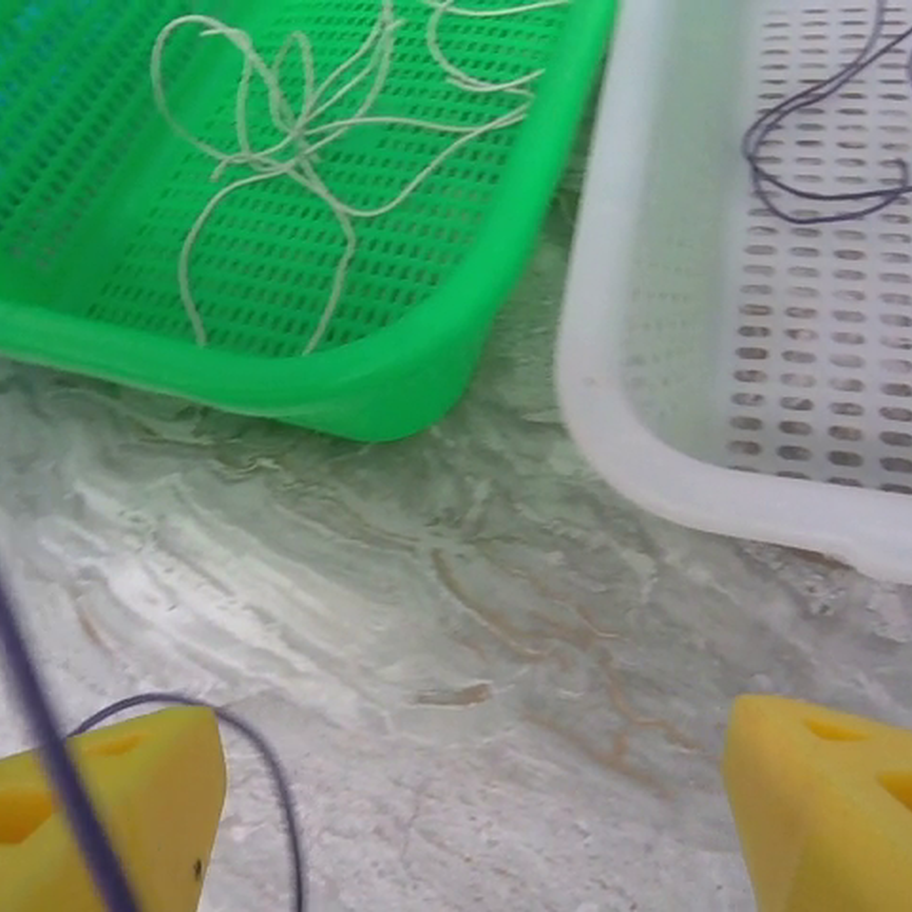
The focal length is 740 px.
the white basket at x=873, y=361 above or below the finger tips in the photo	above
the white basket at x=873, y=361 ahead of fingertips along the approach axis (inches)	7
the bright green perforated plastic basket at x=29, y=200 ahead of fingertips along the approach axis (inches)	11
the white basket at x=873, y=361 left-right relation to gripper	right
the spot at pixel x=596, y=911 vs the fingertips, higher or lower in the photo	lower
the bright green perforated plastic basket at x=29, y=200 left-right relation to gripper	left
